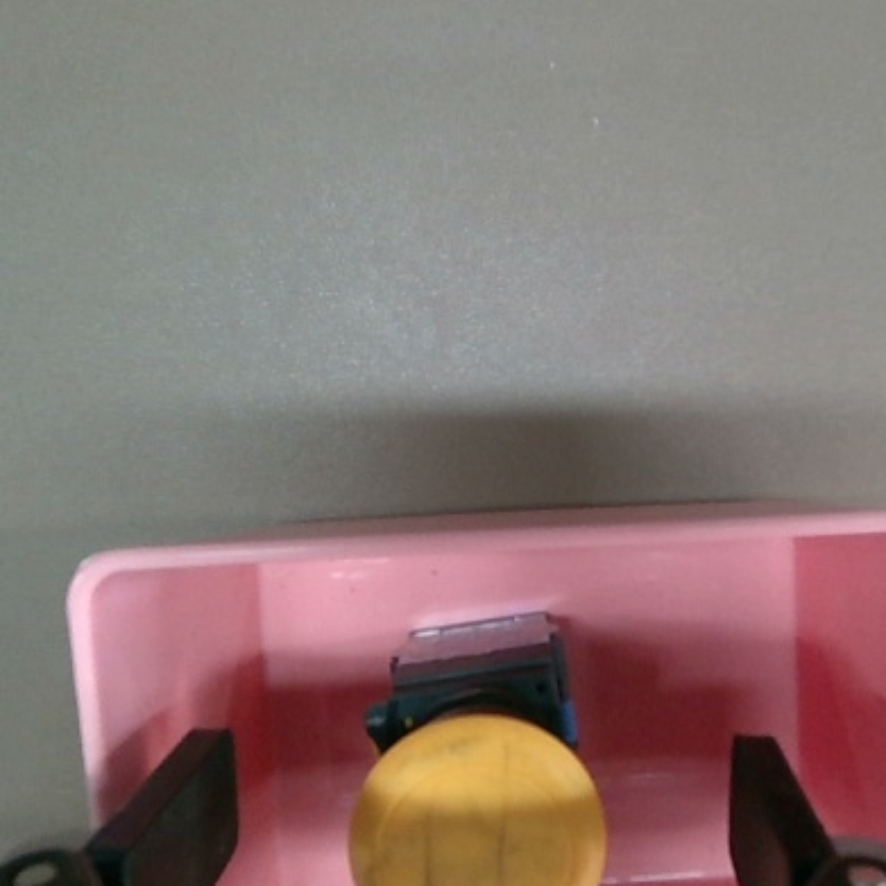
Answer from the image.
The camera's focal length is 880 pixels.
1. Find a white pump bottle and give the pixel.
Can't see any white pump bottle
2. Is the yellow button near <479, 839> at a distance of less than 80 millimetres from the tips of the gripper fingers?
Yes
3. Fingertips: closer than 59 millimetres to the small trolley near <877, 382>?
Not visible
